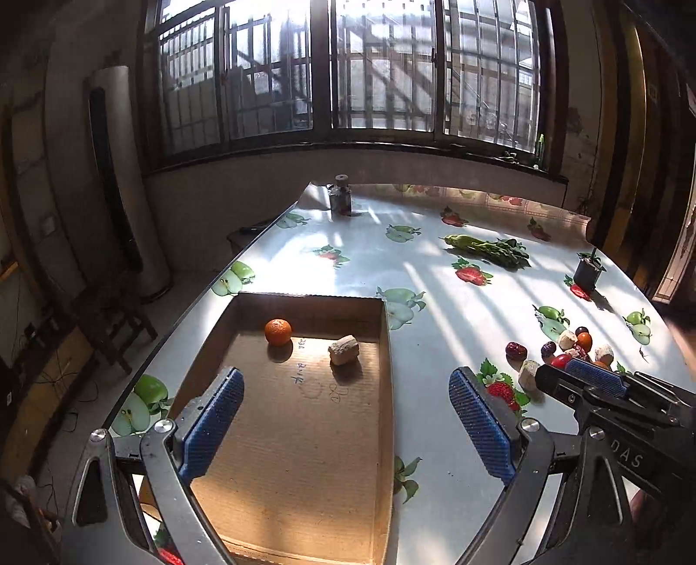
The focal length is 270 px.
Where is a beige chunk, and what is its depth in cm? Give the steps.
Location: (344, 350)
Edge pixels: (330, 357), (358, 343)
Size in the image = √((358 − 330)² + (357 − 343)²) = 31 px
Real size ≈ 3.4 cm
Distance = focal length × real size ÷ size in the image = 270 × 3.4 ÷ 31 = 29.6 cm
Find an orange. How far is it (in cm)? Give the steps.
Location: (279, 332)
Edge pixels: (264, 332), (291, 332)
Size in the image = 291 − 264 = 27 px
Real size ≈ 3.3 cm
Distance = focal length × real size ÷ size in the image = 270 × 3.3 ÷ 27 = 33.0 cm
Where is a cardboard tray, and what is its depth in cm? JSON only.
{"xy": [298, 483], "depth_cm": 18.8}
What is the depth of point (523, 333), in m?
0.32
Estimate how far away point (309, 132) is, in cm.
129.8
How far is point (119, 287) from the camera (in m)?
1.10
